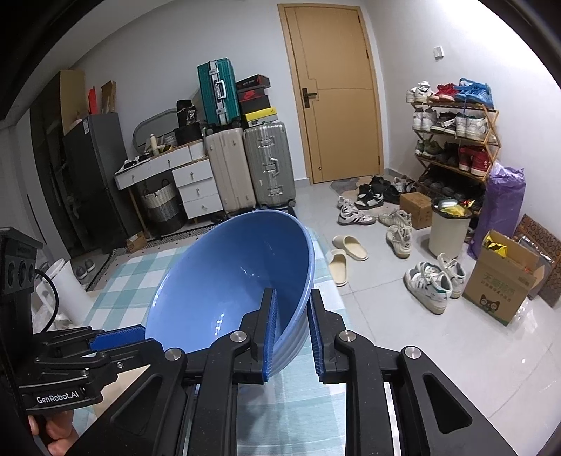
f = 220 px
depth of the point at (325, 110): 2.14 meters
depth of the point at (140, 250): 1.84 meters
depth of the point at (424, 187): 1.54 meters
